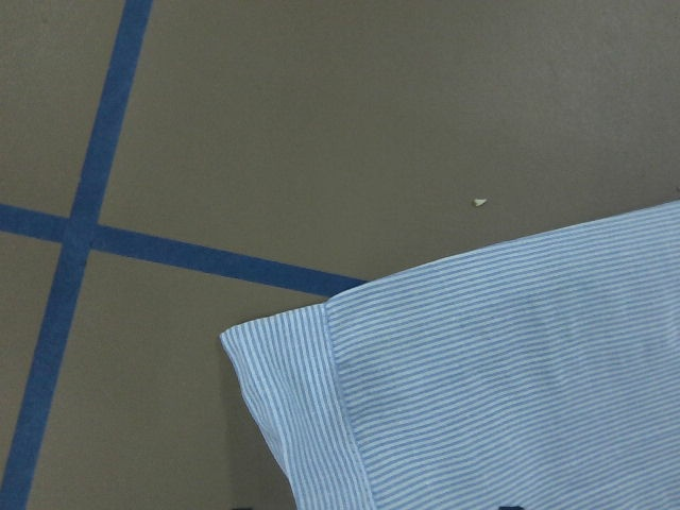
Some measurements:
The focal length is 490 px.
What's the depth of the point at (289, 157) in this frame (metres)? Digits only.
0.205
Could you estimate how far the point at (338, 181) is from the camera (metres)? Digits only.
0.208
How much distance separates the camera from the point at (522, 338) (metres)? Digits only.
0.216
Report the point-to-point distance between the point at (243, 48) and the point at (338, 181). (Unit: metres) Digits only.
0.067
For this image, determine the depth of the point at (243, 48). (Unit: metres) Digits only.
0.204
